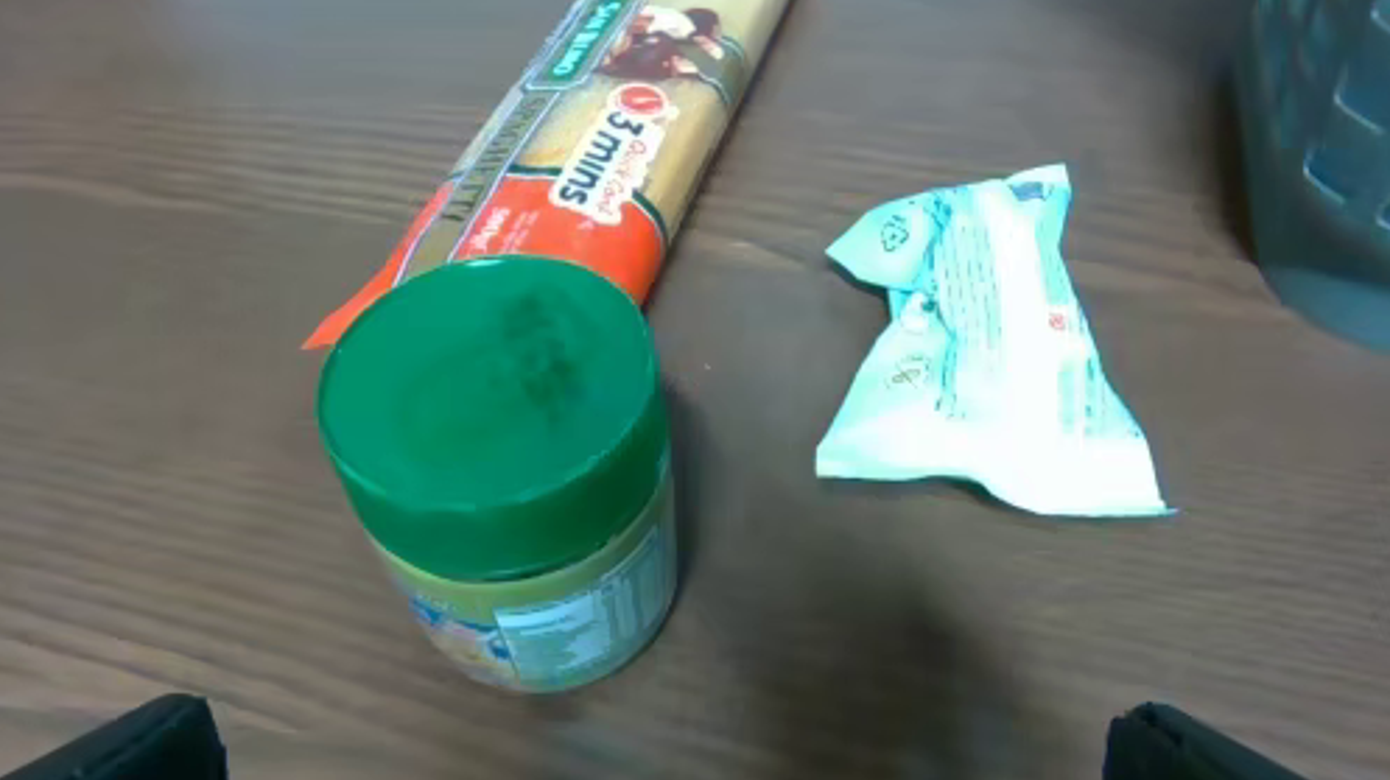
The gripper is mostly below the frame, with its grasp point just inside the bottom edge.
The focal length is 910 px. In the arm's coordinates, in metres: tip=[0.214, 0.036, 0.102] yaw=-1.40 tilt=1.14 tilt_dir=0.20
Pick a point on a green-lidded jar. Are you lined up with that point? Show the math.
Green-lidded jar: at (490, 387)
Spot straight below the gripper: below the image
Offset right in the image ≈ -0.033 m
Offset up in the image ≈ 0.080 m
Image right, in the arm's axes = (cos(yaw), sin(yaw)) = (cos(-1.40), sin(-1.40)) = (0.170, -0.985)
Image up, in the arm's axes = (-sin(yaw), cos(yaw)) = (0.985, 0.170)
Move = offset right * image right + offset up * image up = -0.033 * (0.170, -0.985) + 0.080 * (0.985, 0.170) = (0.073, 0.046) m
Goal = tip + move = (0.214, 0.036) + (0.073, 0.046) = (0.287, 0.082) m
Length of the move = sqrt(0.073^2 + 0.046^2) = 0.086 m
Lined up (within 0.02 m)? 0.086 >= 0.02, so no
